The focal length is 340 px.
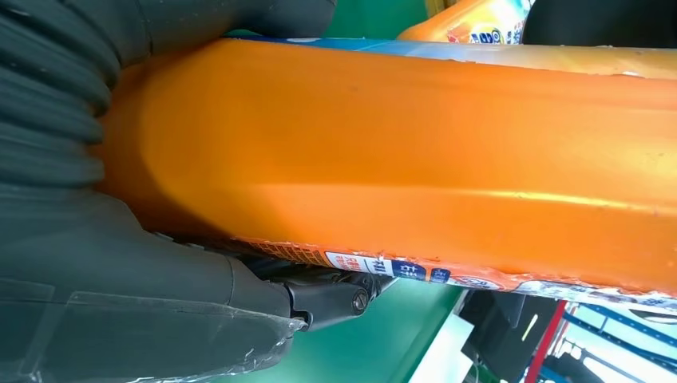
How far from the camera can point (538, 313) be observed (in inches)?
31.58

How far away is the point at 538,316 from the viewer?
0.803 m

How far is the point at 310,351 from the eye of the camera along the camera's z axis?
1.316 ft

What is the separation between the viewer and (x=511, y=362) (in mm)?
774

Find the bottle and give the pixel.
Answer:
[415,159]
